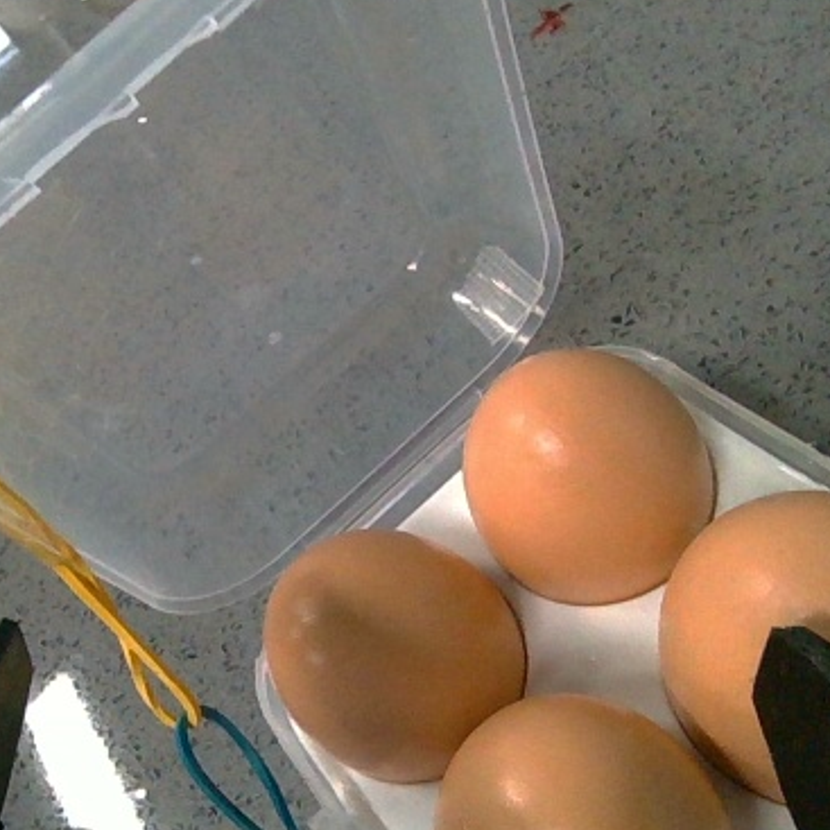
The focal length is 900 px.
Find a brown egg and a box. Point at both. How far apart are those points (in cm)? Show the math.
Brown egg: at (372, 663), depth ≈ 14.8 cm
Box: at (351, 272), depth ≈ 28.3 cm
Offset in the image plane ≈ 9.1 cm
Depth offset = 28.3 - 14.8 = 13.5 cm
Straight-line distance = √(offset in the image plane² + depth offset²) = √(9.1² + 13.5²) = 16.3 cm
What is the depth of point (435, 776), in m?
0.157
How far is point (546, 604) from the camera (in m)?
0.171
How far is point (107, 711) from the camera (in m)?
0.262
